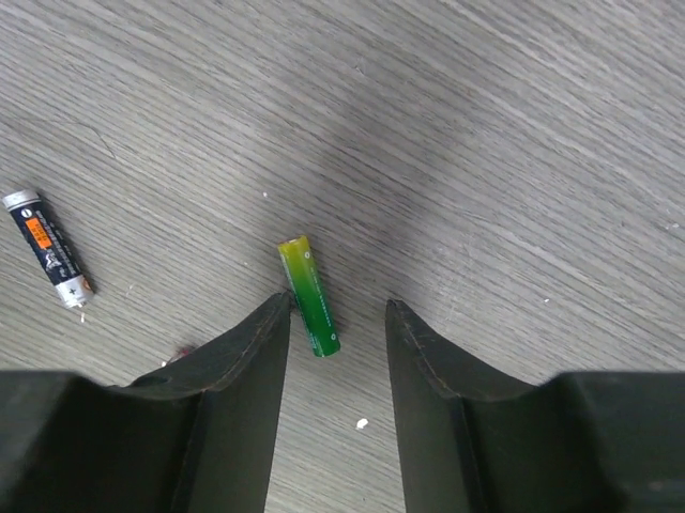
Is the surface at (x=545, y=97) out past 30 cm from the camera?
no
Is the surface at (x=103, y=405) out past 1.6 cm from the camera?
yes
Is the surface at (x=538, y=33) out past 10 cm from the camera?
yes
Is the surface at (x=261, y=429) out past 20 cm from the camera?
no
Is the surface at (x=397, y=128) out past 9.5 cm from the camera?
yes
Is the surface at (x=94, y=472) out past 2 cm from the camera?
yes
